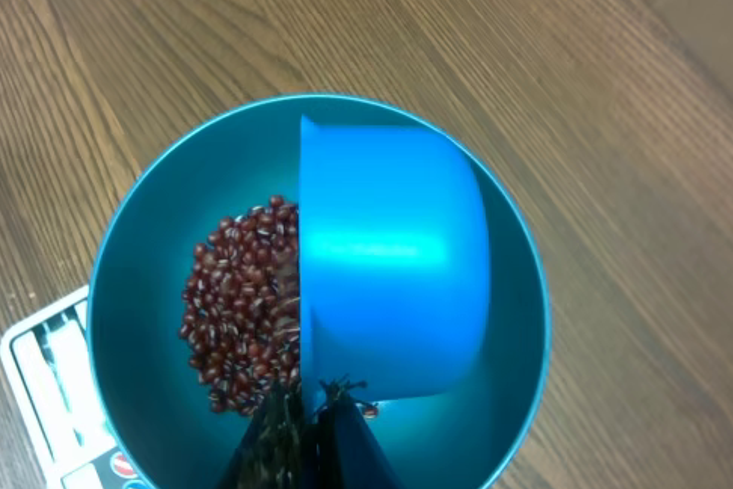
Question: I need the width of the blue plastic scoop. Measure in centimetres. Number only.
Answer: 4.6

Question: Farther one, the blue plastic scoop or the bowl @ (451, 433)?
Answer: bowl

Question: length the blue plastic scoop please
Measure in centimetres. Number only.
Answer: 7.1

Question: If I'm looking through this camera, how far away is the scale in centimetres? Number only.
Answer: 23.2

